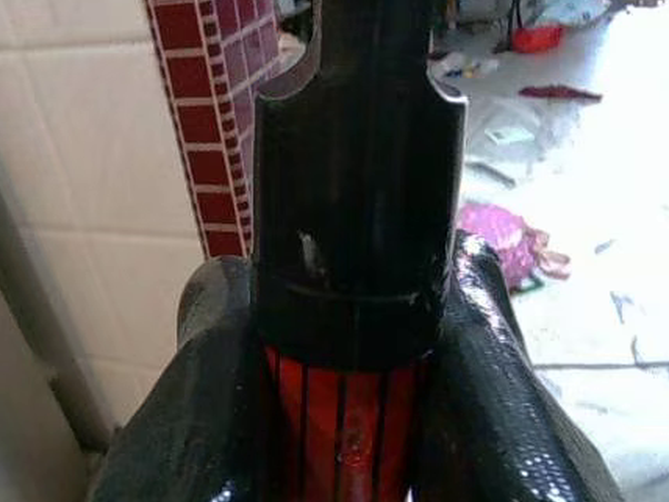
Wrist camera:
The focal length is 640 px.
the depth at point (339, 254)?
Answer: 2.5 inches.
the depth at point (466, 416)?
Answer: 2.6 inches.
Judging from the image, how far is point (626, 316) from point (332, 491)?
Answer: 53.0 inches.
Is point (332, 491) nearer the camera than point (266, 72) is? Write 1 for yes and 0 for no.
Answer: 1
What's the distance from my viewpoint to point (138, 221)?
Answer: 30.3 inches.
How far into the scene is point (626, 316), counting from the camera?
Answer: 50.9 inches.
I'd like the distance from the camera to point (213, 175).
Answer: 27.0 inches.
